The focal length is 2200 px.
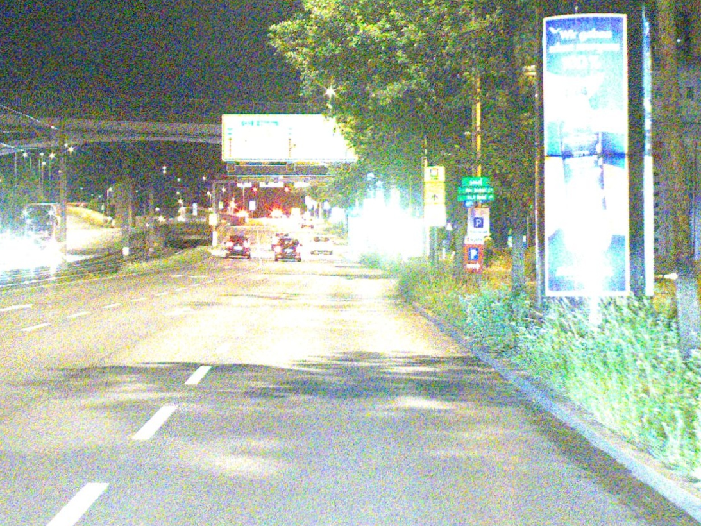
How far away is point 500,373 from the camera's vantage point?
2390 cm

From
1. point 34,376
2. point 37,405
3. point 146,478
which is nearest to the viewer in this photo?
point 146,478

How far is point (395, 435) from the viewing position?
16.6 metres

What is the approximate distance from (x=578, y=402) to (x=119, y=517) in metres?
8.06

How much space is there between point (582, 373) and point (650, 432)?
535 centimetres

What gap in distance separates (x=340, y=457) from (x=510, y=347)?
1320 cm

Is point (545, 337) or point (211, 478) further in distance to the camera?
point (545, 337)

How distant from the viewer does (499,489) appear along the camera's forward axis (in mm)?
13336

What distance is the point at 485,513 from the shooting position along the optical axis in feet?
39.1

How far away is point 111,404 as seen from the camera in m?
18.9

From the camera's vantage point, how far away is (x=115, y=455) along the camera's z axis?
48.2ft

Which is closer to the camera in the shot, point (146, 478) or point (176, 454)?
point (146, 478)

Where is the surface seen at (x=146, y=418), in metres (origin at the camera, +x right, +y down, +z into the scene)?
(-1.64, 1.24, 17.65)

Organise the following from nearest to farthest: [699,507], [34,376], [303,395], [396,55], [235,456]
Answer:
[699,507], [235,456], [303,395], [34,376], [396,55]

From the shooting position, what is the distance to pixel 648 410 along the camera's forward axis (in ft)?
53.1

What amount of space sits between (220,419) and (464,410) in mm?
2489

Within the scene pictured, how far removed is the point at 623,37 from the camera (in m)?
26.7

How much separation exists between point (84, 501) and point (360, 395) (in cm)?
857

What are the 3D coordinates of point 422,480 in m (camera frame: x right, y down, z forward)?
(0.44, 1.32, 13.42)

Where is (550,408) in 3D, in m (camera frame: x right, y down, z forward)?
(1.75, 1.27, 19.29)

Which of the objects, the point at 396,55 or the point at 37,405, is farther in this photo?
the point at 396,55

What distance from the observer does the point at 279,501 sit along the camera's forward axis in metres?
12.5

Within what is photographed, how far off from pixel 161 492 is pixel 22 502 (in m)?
0.93
